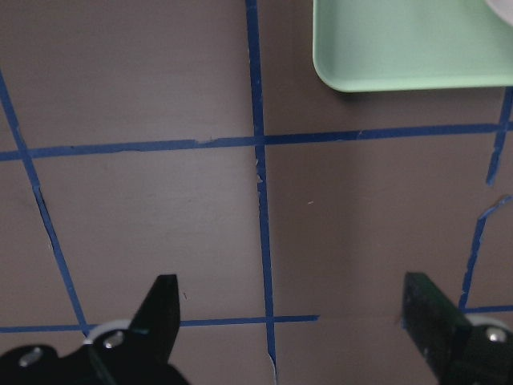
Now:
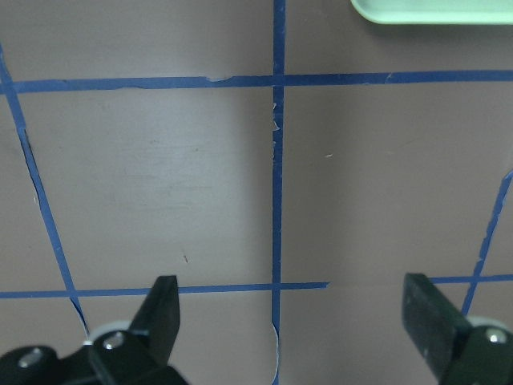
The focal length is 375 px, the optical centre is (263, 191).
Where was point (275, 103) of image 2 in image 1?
[257, 160]
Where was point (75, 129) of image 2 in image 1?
[82, 186]
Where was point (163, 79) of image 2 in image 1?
[156, 143]
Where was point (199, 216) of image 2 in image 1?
[195, 259]
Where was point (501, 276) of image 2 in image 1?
[485, 308]
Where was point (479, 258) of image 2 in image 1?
[463, 291]
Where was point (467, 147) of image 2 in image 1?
[440, 192]
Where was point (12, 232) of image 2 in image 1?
[30, 274]
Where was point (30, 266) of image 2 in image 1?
[46, 304]
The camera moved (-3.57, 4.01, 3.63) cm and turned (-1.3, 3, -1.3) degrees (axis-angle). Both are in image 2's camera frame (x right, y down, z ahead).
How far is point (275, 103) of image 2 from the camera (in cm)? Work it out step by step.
Match in image 1: (257, 160)
Lens distortion: small
Without the rotation = (257, 160) rotated by (1.3, -3, 1.3) degrees = (238, 151)
Disparity in y = 151 - 103 = 48 px
Pixels from centre = 151 - 191 = -40 px
Depth = (focal length · move down - pixels from centre · move ahead) / disparity = (375 · 4.01 - (-40) · 3.63) / 48 = (1503.75 - (-145.2)) / 48 = 1648.95 / 48 = 34.4 cm
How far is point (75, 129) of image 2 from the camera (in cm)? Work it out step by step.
Match in image 1: (82, 186)
Lens distortion: small
Without the rotation = (82, 186) rotated by (1.3, -3, 1.3) degrees = (57, 173)
Disparity in y = 173 - 129 = 44 px
Pixels from centre = 173 - 191 = -18 px
Depth = (focal length · move down - pixels from centre · move ahead) / disparity = (375 · 4.01 - (-18) · 3.63) / 44 = (1503.75 - (-65.34)) / 44 = 1569.09 / 44 = 35.7 cm
